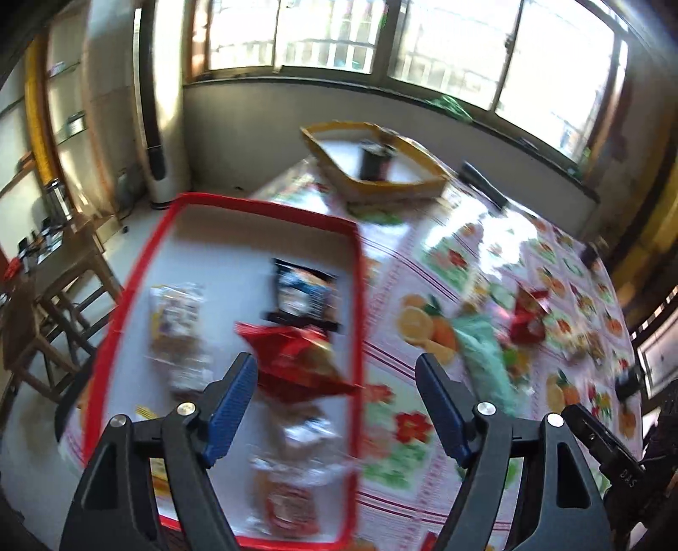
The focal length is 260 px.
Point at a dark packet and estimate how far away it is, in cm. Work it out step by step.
Position in the image: (304, 291)
Edge pixels: (274, 291), (336, 299)
Apparent size = √((336 − 274)² + (299 − 291)²) = 63 px
True size ≈ 5.3 cm
Distance from the camera = focal length × true size / apparent size = 260 × 5.3 / 63 = 21.9 cm
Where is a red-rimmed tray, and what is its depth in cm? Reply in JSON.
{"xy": [215, 242], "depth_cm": 23.4}
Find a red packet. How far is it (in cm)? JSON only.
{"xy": [528, 329], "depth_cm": 27.2}
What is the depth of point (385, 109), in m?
1.04
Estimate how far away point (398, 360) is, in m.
0.23
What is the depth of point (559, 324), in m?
0.31
